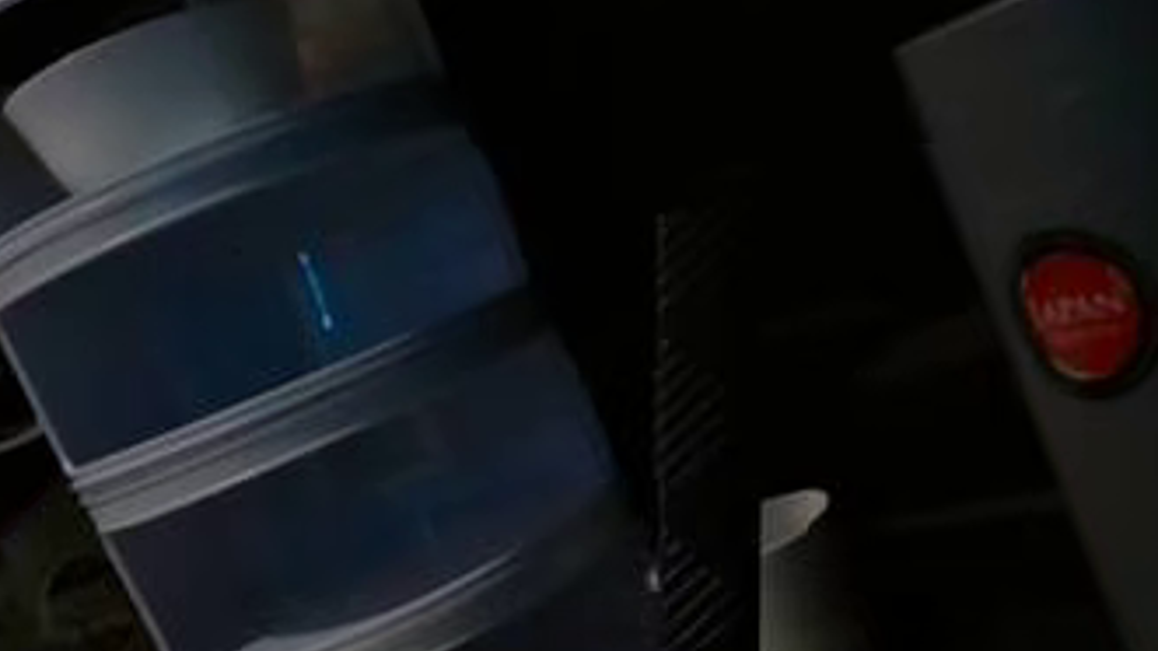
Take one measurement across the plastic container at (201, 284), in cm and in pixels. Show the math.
Actual span ≈ 22.0 cm
Edge pixels: (16, 360), (486, 169)
Apparent span = √((486 − 16)² + (360 − 169)²) = 507 px
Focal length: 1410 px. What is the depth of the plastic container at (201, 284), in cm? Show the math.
Distance = focal length × actual span ÷ apparent span = 1410 × 22.0 ÷ 507 = 61.2 cm
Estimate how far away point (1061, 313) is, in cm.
35.8
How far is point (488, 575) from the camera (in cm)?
60.5
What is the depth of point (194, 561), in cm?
56.9
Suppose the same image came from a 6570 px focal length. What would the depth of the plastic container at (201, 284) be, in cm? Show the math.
Distance = focal length × actual span ÷ apparent span = 6570 × 22.0 ÷ 507 = 285.1 cm
